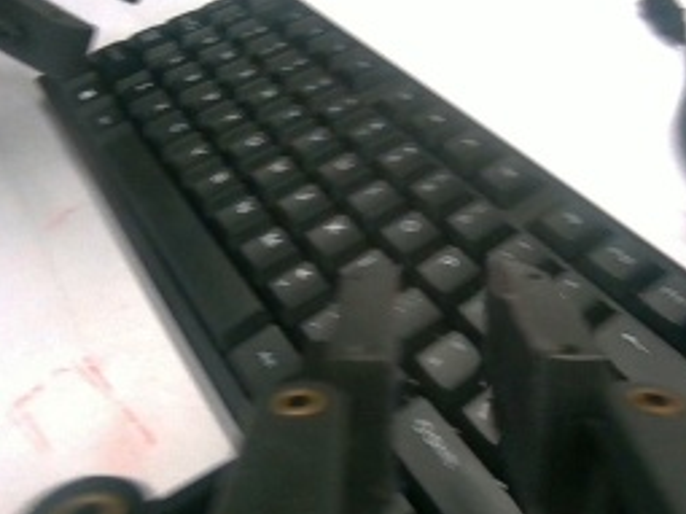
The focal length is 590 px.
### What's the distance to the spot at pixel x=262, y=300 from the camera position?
18.0 cm

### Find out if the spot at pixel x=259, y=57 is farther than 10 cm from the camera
yes

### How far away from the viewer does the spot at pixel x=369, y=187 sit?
19.7 cm

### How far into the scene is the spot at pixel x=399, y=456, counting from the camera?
13.8 cm

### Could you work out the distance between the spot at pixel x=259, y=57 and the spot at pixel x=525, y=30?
13.4 cm

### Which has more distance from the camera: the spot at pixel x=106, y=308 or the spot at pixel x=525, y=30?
the spot at pixel x=525, y=30

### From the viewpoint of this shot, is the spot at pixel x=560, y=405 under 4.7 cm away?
no

